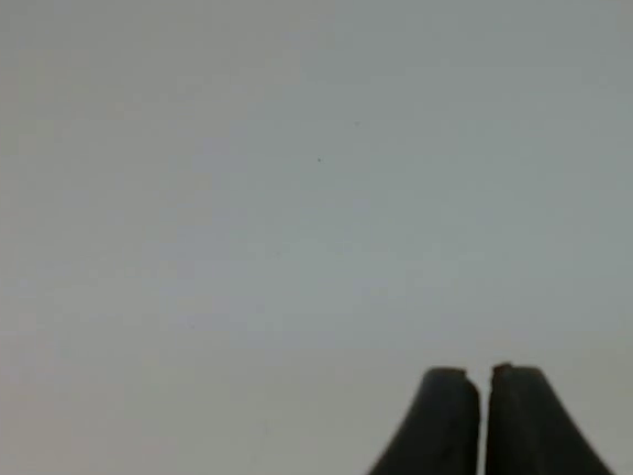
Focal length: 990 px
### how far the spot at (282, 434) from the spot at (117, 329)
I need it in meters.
Around 0.083 m

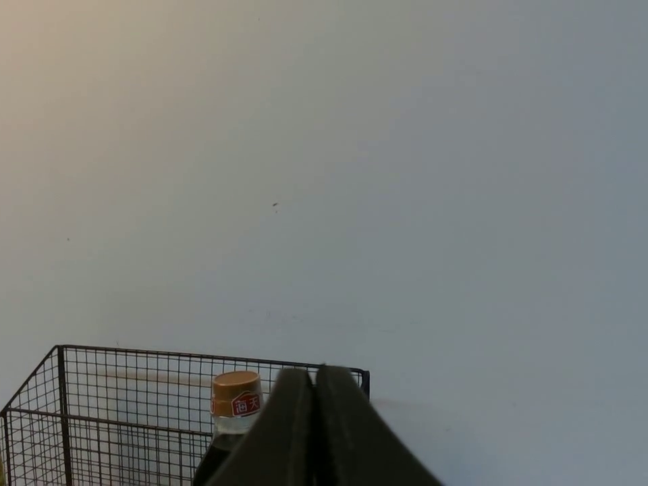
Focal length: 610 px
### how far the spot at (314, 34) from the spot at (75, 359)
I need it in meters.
Around 0.468 m

